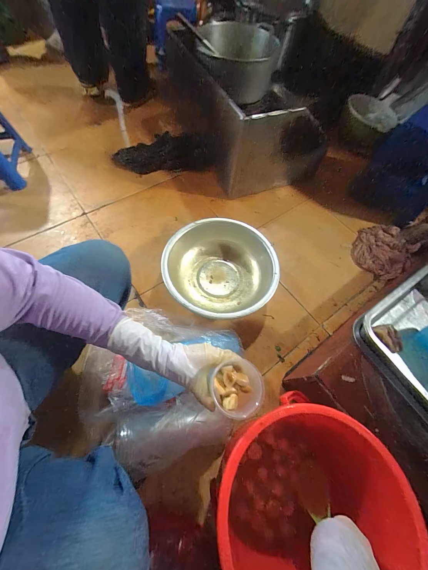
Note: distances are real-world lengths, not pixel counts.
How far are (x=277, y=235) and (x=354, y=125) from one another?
27.42 inches

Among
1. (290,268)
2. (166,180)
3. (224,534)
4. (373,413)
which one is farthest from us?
(166,180)

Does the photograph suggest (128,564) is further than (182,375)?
No

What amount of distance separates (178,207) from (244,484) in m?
0.845

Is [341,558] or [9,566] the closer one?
[9,566]

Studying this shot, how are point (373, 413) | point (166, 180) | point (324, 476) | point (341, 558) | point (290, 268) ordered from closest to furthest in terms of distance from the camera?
point (341, 558) → point (373, 413) → point (324, 476) → point (290, 268) → point (166, 180)

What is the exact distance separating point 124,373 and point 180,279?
0.308 meters

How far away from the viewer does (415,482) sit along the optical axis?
36.9cm

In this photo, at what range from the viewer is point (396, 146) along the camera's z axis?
828 millimetres

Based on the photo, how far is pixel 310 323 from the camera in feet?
2.343

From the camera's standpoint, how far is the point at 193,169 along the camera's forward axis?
0.998 metres

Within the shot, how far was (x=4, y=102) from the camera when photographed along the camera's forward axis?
1.139 m

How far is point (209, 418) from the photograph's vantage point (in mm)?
510

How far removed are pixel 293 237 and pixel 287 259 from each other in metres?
0.093

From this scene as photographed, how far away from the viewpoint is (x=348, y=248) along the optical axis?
33.48 inches

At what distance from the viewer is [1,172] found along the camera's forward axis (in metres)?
0.868

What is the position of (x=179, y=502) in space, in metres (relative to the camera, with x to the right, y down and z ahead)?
(-0.074, 0.463, 0.490)

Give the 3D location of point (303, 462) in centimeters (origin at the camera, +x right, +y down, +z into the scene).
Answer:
(19.7, 39.1, 50.7)

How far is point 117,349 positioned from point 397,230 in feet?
3.455

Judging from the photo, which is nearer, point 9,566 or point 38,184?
point 9,566

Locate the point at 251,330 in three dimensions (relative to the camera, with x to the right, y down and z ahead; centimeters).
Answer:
(11.2, 13.6, 68.8)

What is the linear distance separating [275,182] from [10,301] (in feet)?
3.109

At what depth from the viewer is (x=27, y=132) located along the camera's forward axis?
3.834 ft
